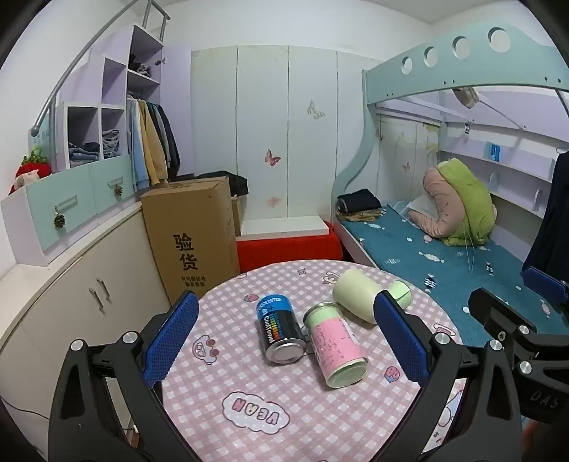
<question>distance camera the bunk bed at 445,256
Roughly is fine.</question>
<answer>about 108 cm</answer>
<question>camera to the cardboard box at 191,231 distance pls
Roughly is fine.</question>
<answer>about 105 cm</answer>
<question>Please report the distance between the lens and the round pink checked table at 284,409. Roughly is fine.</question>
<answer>about 23 cm</answer>
